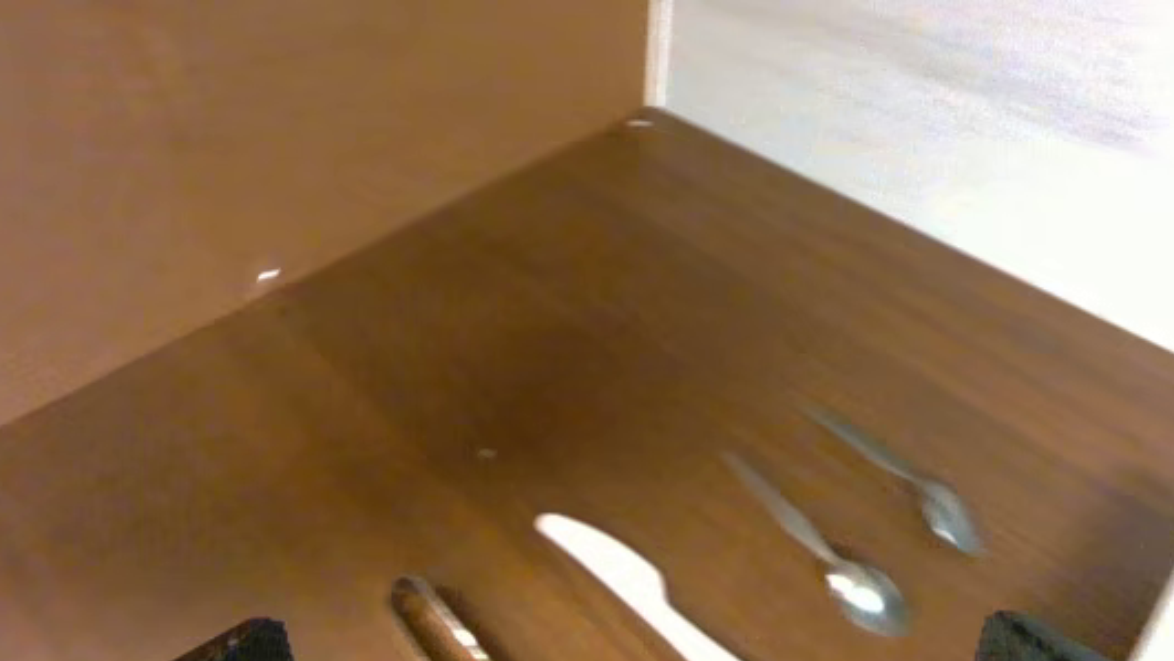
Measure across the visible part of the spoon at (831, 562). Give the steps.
Real size: about 13.8 cm
Endpoints: (724, 454), (903, 634)
Size in pixels = sqrt((903 - 724)^2 + (634 - 454)^2) = 254 px
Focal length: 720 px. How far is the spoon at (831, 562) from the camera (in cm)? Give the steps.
Distance from the camera = focal length * real size / size in pixels = 720 * 13.8 / 254 = 39.1 cm
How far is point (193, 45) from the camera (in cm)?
42.4
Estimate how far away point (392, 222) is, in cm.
58.0
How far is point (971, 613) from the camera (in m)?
0.37
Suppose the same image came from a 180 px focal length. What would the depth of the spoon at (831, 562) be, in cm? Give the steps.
Distance from the camera = focal length * real size / size in pixels = 180 * 13.8 / 254 = 9.8 cm
